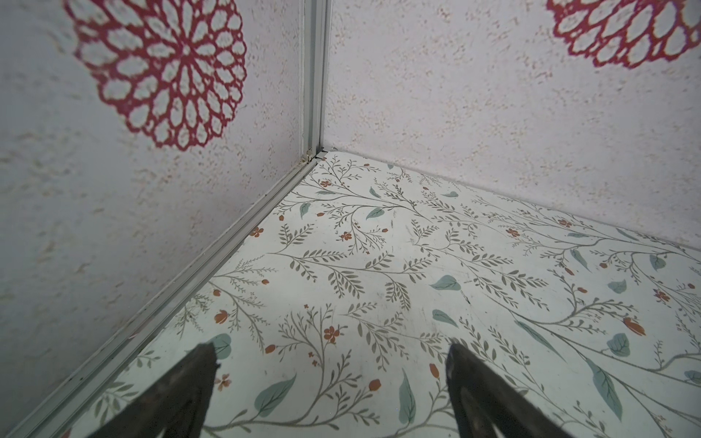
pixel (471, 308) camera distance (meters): 0.235
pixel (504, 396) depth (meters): 0.064
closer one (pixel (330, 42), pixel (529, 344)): pixel (529, 344)
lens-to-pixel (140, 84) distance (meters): 0.201
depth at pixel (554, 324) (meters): 0.229
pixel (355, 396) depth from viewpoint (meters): 0.177
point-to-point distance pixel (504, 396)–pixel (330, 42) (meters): 0.469
